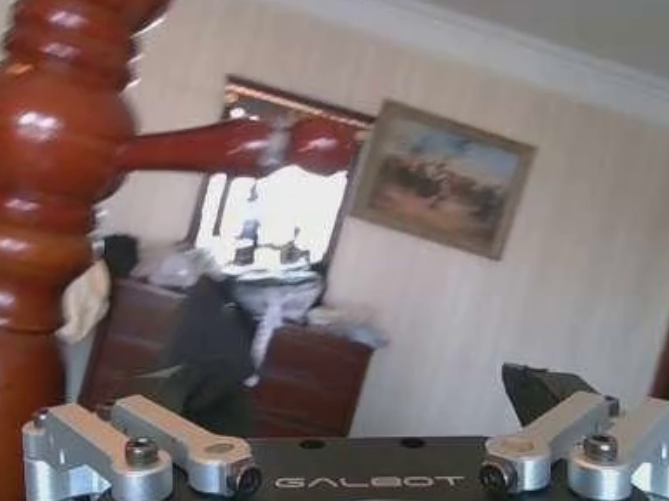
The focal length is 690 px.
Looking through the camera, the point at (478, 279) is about 11.5 feet away.
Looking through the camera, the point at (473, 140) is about 11.3 feet away.
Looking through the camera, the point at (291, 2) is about 10.9 feet away.
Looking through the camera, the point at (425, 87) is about 11.2 feet away.
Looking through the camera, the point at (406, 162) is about 11.2 feet away.
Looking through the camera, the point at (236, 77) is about 10.7 feet away.
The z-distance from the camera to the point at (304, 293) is 9.8 feet.
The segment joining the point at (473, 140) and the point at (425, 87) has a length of 1.2 feet.
